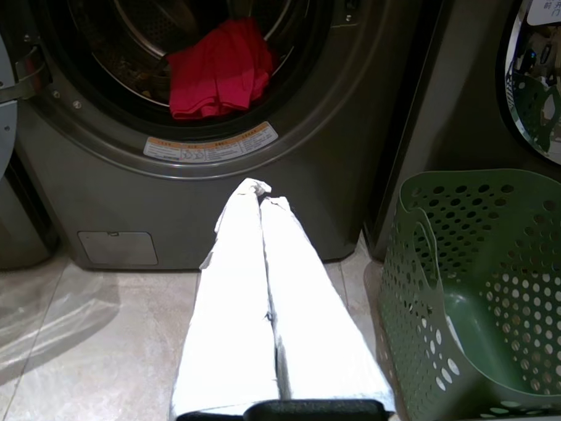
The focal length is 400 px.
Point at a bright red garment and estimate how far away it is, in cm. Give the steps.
Location: (219, 68)
Edges: (169, 99), (268, 49)
Size in pixels = √((268 - 169)² + (99 - 49)²) = 111 px
True size ≈ 20.6 cm
Depth = focal length · true size / size in pixels = 400 · 20.6 / 111 = 74.2 cm
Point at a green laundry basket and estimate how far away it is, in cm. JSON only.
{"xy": [505, 290], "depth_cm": 76.6}
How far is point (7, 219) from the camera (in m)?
0.875
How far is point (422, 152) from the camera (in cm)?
71.3
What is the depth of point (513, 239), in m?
0.740
